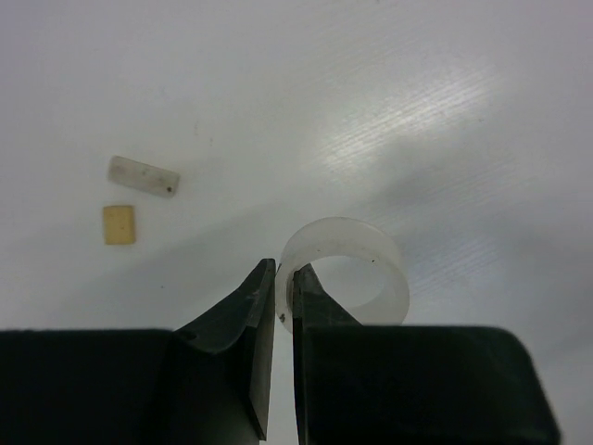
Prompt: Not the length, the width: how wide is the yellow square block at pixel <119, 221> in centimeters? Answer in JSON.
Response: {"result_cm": 2.4}

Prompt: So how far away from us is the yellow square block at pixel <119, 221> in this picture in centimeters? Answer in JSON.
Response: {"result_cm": 29.7}

